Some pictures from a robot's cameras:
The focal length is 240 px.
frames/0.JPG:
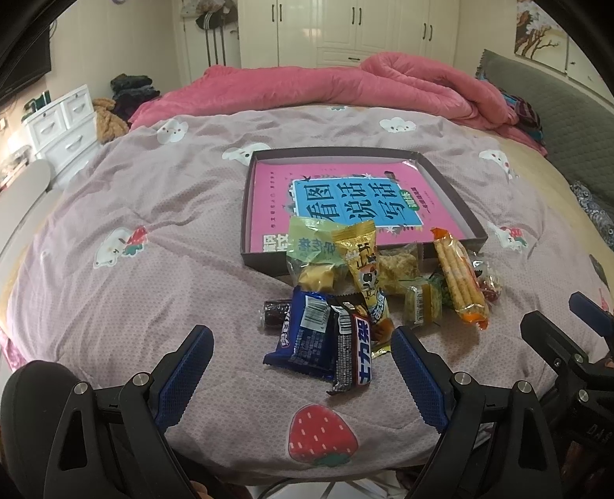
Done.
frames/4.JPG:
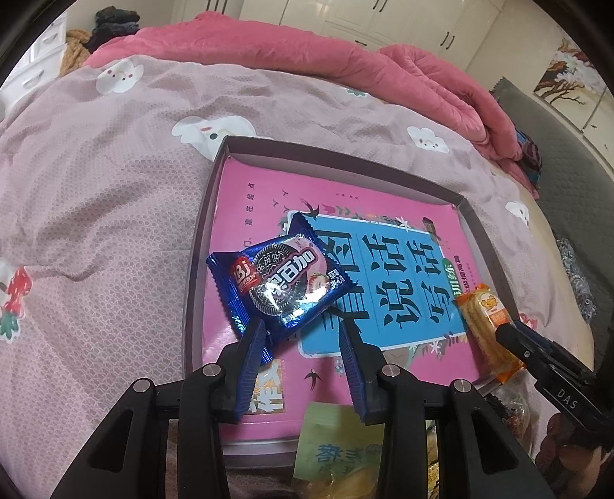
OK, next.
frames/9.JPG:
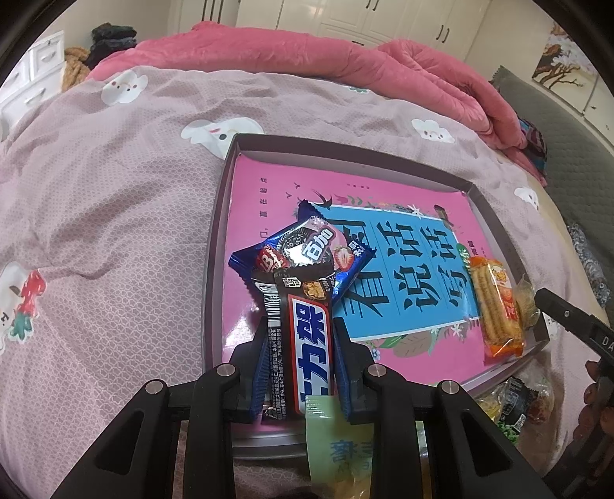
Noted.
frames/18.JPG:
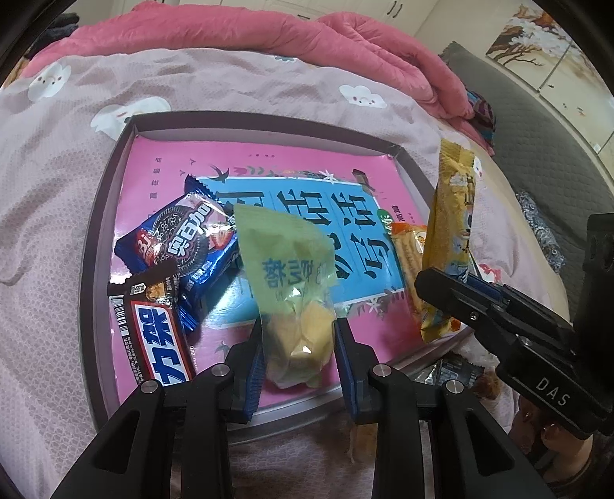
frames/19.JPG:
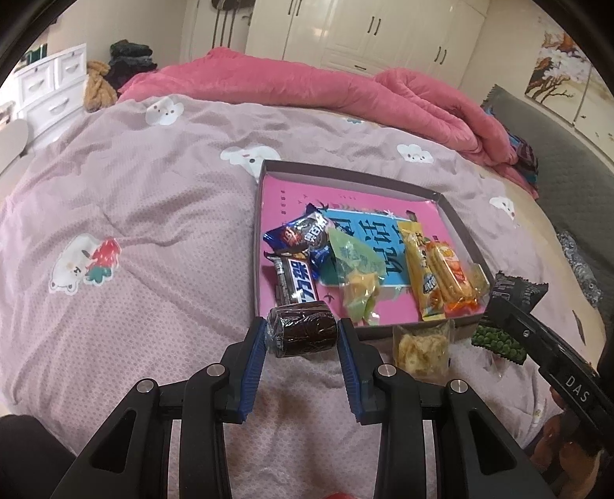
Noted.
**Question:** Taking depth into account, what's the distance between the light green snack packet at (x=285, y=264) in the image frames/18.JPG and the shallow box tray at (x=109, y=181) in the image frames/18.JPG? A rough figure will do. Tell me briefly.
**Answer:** Just about 13 centimetres.

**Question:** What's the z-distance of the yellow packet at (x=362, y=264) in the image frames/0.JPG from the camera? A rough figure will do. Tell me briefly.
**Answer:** About 19 centimetres from the camera.

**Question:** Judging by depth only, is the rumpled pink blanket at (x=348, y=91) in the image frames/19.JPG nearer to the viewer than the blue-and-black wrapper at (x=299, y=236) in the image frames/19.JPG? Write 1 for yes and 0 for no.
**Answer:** 0

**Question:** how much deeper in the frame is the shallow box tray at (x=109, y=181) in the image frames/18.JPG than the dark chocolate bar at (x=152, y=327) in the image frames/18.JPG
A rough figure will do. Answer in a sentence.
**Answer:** It's 3 centimetres farther away.

